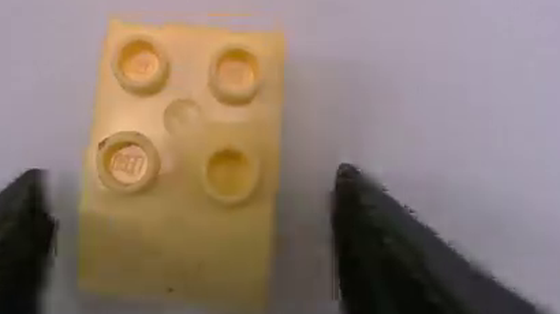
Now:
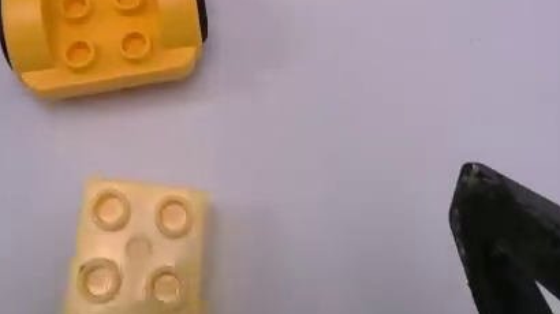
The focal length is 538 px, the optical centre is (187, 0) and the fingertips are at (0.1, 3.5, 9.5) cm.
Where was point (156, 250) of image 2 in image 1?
[210, 122]
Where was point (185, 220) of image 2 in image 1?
[253, 79]
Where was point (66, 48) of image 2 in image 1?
out of view
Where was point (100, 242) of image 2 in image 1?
[128, 110]
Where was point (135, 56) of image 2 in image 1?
out of view
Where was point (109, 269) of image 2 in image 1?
[143, 148]
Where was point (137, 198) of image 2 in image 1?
[181, 48]
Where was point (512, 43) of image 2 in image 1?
out of view
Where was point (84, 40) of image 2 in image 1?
out of view
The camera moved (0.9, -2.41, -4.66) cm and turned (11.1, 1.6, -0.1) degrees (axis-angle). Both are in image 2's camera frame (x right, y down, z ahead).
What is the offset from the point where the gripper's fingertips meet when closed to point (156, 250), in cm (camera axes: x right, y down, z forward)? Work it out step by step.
Same point in image 1: (210, 122)
Lens distortion: small
Without the rotation = (210, 122) rotated by (-11.1, -1.6, 0.1) degrees = (196, 238)
Disparity in x = 196 − 156 = 40 px
Pixels from centre = 196 − 187 = 9 px
Depth = (focal length × move right − pixels from centre × move ahead) ÷ disparity = (538 × 0.9 − 9 × (-4.66)) ÷ 40 = (484.2 − (-41.94)) ÷ 40 = 526.14 ÷ 40 = 13.2 cm
Right of the camera = (x − centre x) × depth ÷ focal length = (156 − 187) × 13.2 ÷ 538 = -0.8 cm
Down from the camera = (y − centre y) × depth ÷ focal length = (250 − 0) × 13.2 ÷ 538 = 6.1 cm
Offset = (right, down, depth) − fingertips = (-0.8, 6.1, 13.2) − (0.1, 3.5, 9.5) = (-0.9, 2.6, 3.7) cm
Would the fingertips close on that exact spot? no
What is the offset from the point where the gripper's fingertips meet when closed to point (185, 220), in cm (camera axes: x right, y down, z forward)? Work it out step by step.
Same point in image 1: (253, 79)
Lens distortion: small
Without the rotation = (253, 79) rotated by (-11.1, -1.6, 0.1) degrees = (240, 190)
Disparity in x = 240 − 185 = 55 px
Pixels from centre = 240 − 187 = 53 px
Depth = (focal length × move right − pixels from centre × move ahead) ÷ disparity = (538 × 0.9 − 53 × (-4.66)) ÷ 55 = (484.2 − (-246.98)) ÷ 55 = 731.18 ÷ 55 = 13.3 cm
Right of the camera = (x − centre x) × depth ÷ focal length = (185 − 187) × 13.3 ÷ 538 = 0.0 cm
Down from the camera = (y − centre y) × depth ÷ focal length = (220 − 0) × 13.3 ÷ 538 = 5.4 cm
Offset = (right, down, depth) − fingertips = (0.0, 5.4, 13.3) − (0.1, 3.5, 9.5) = (-0.1, 1.9, 3.8) cm
Would the fingertips close on that exact spot? no
